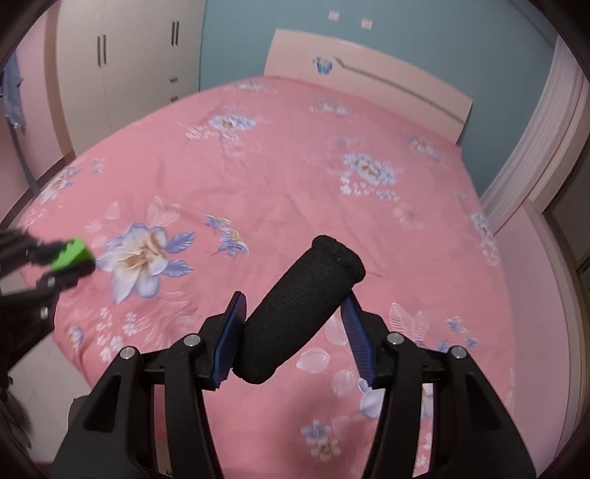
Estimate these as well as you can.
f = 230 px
> Which object has the greater depth, the spot at pixel x=438, y=234 or the spot at pixel x=367, y=271?
[1] the spot at pixel x=367, y=271
[2] the spot at pixel x=438, y=234
2
> Range to the spot at pixel x=242, y=428?
[1] 10.7 cm
[2] 16.3 cm
[3] 24.9 cm
3
> Which one is less deep in the scene, the spot at pixel x=248, y=114 or the spot at pixel x=365, y=406?
[1] the spot at pixel x=365, y=406
[2] the spot at pixel x=248, y=114
1
